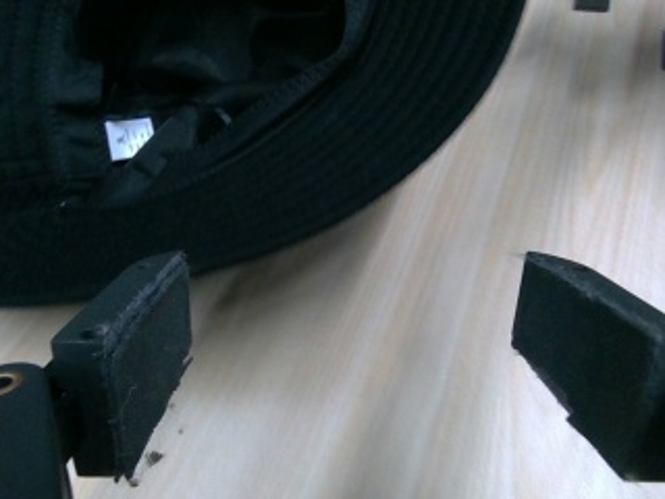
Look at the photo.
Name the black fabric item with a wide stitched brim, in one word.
Hat
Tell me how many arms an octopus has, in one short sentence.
An octopus has eight arms.
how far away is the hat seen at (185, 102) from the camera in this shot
0.259 meters
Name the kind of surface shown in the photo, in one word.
Table
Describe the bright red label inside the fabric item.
The label inside the fabric item is white, not red.
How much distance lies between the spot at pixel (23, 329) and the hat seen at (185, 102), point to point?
0.147 meters
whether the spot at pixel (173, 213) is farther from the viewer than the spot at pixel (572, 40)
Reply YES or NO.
NO
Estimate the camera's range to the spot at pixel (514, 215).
0.221 meters
